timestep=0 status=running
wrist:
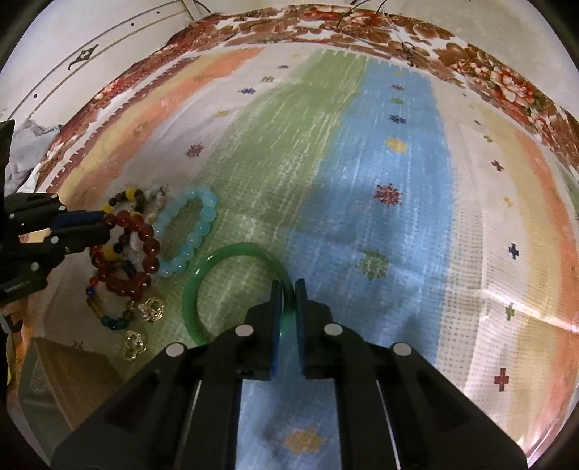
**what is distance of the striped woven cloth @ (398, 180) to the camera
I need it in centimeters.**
Around 16.3 cm

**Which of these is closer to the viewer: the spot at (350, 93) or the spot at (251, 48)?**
The spot at (350, 93)

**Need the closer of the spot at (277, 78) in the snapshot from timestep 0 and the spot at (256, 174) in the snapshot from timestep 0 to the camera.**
The spot at (256, 174) in the snapshot from timestep 0

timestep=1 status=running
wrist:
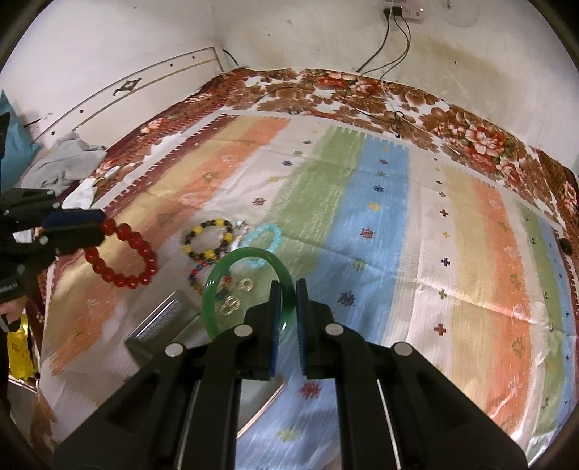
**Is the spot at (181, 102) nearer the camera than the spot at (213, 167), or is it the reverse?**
The spot at (213, 167)

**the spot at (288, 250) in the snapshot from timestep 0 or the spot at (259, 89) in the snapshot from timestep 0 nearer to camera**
The spot at (288, 250) in the snapshot from timestep 0

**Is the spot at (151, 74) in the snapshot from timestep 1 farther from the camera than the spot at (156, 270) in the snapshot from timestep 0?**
Yes

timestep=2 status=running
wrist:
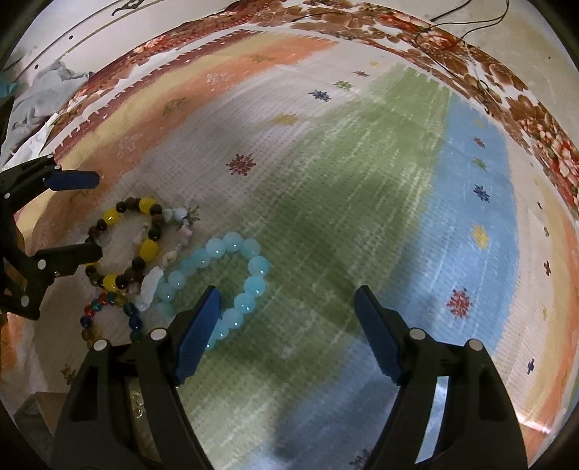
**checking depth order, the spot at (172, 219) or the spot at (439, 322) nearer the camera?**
The spot at (439, 322)

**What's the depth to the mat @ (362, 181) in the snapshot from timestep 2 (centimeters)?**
Around 15.1 cm

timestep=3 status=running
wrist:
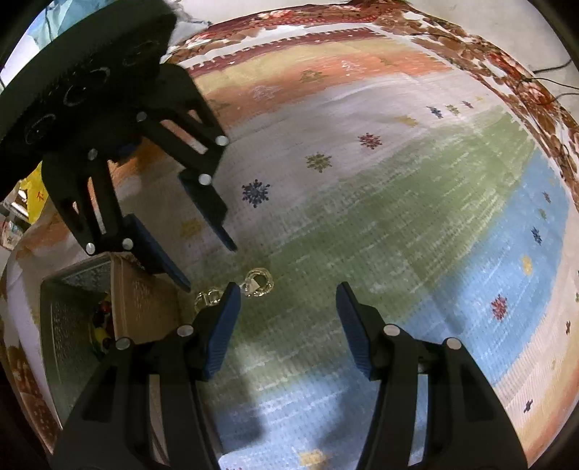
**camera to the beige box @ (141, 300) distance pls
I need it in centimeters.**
Around 9.7 cm

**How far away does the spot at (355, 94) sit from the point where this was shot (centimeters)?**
Around 21.2 cm

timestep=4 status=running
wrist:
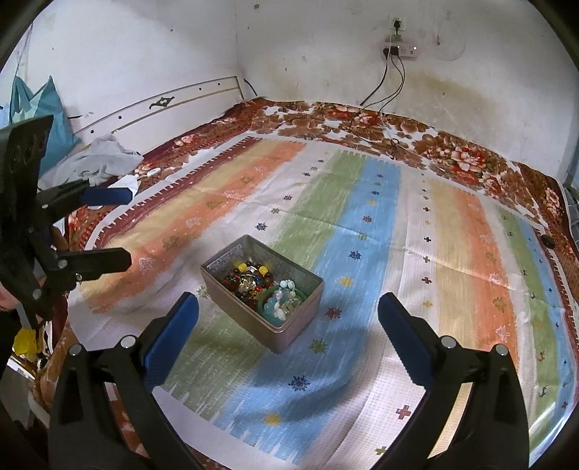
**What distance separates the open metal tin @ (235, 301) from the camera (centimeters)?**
Around 24.3 cm

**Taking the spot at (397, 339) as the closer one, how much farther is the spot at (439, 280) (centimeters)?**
Around 24.4 cm

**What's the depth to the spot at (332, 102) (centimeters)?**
Around 105.4 cm

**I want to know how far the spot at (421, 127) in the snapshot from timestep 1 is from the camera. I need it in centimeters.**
Around 60.1 cm

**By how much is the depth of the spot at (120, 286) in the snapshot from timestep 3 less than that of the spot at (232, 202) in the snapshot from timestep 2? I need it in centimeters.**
6.1 cm

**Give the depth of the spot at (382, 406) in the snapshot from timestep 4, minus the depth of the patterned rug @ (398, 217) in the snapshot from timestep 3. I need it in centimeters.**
3.5 cm

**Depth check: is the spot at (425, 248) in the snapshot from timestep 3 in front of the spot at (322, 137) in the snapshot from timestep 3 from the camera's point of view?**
Yes

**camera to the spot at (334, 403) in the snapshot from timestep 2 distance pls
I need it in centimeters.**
Around 9.2 cm

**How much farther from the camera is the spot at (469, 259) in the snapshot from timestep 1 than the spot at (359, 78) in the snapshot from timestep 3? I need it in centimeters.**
5.7 cm

